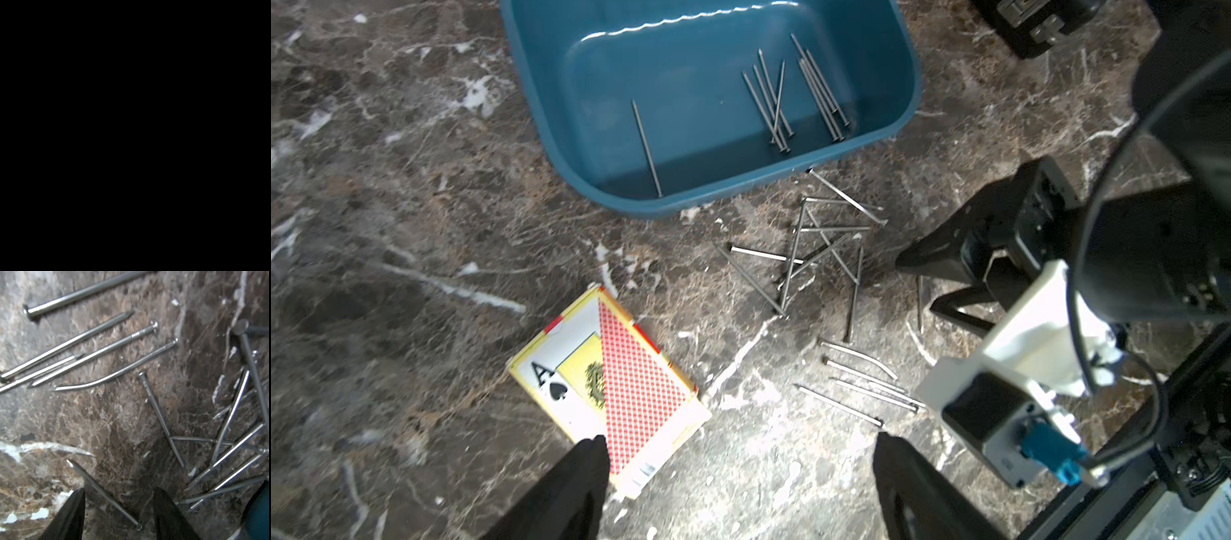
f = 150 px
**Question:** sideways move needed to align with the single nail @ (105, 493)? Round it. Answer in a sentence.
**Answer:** The lateral shift required before the jaws line up with the single nail @ (105, 493) is 0.01 meters left.

